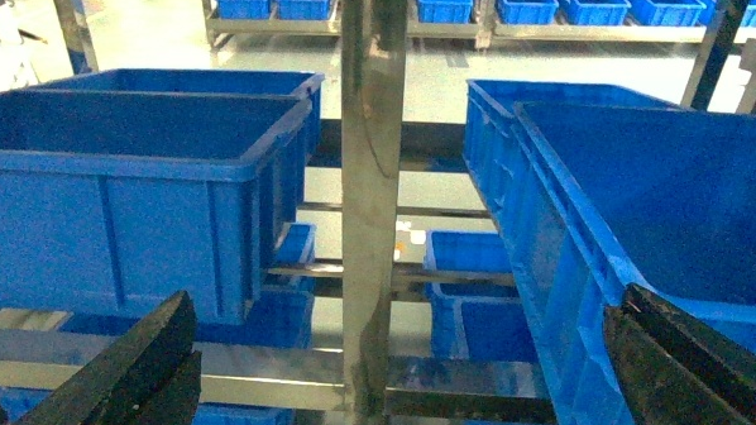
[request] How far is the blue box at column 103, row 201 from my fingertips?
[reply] 41.4cm
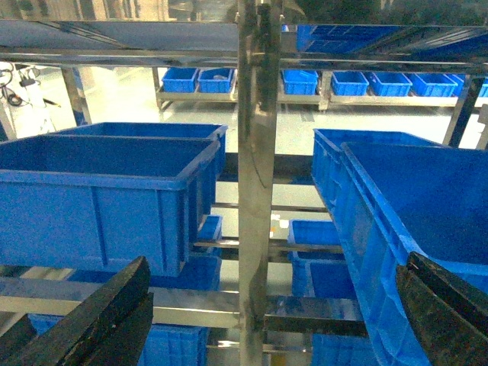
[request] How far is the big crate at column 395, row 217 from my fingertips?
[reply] 32.0cm
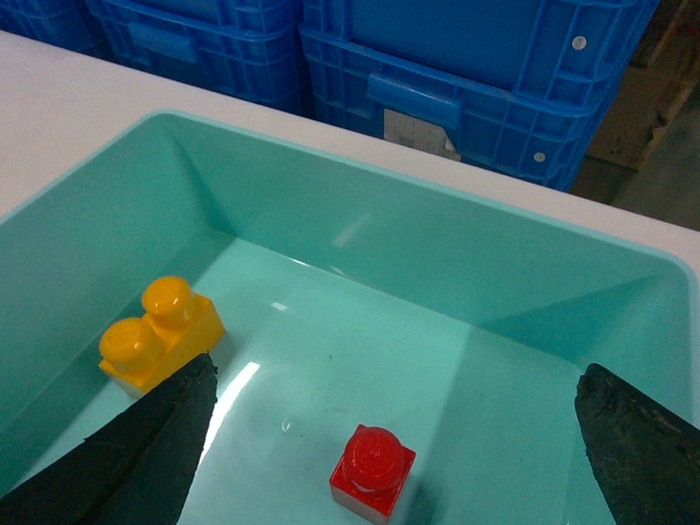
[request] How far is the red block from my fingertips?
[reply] 10.5cm
